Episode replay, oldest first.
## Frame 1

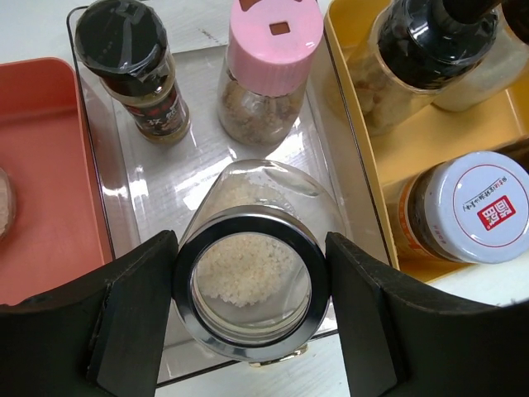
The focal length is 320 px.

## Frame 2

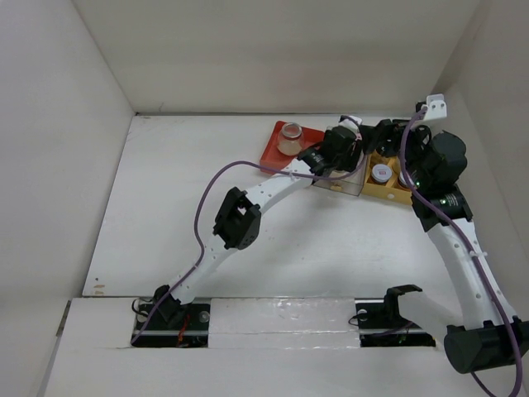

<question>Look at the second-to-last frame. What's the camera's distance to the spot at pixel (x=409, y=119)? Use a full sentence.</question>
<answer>Measured from the camera, the spot at pixel (x=409, y=119) is 27.1 centimeters away.</answer>
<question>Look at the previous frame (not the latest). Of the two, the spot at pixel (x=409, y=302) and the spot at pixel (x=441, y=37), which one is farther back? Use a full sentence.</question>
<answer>Checking the spot at pixel (x=409, y=302) against the spot at pixel (x=441, y=37), the farther from the camera turns out to be the spot at pixel (x=441, y=37).</answer>
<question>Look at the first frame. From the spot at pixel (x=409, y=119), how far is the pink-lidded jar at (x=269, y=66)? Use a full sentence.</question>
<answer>From the spot at pixel (x=409, y=119) to the pink-lidded jar at (x=269, y=66) it is 16.8 centimeters.</answer>
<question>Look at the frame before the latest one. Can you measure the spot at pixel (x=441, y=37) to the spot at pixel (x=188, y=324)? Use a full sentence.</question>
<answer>The distance of the spot at pixel (x=441, y=37) from the spot at pixel (x=188, y=324) is about 17.7 centimeters.</answer>
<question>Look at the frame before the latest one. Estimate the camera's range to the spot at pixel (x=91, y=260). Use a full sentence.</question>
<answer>In camera coordinates, the spot at pixel (x=91, y=260) has a depth of 23.0 centimeters.</answer>
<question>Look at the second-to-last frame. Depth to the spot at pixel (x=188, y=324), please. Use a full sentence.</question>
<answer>The spot at pixel (x=188, y=324) is at a depth of 12.8 centimeters.</answer>
